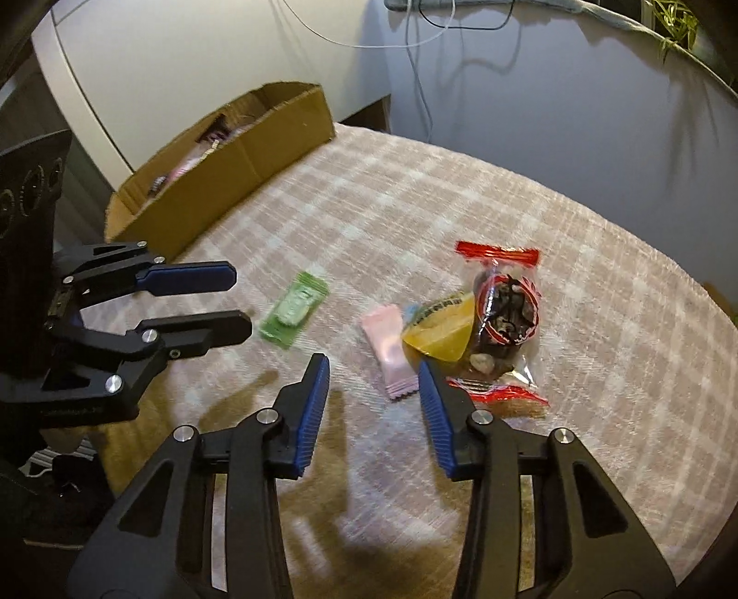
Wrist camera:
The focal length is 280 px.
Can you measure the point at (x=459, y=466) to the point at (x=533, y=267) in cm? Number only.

11.4

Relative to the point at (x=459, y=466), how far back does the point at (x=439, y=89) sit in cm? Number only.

48.0

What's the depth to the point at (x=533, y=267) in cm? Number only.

13.6

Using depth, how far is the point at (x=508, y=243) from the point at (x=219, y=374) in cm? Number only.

20.0

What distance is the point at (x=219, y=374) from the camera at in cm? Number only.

15.2

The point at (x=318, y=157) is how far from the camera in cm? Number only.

25.7

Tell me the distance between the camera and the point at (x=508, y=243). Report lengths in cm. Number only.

16.6

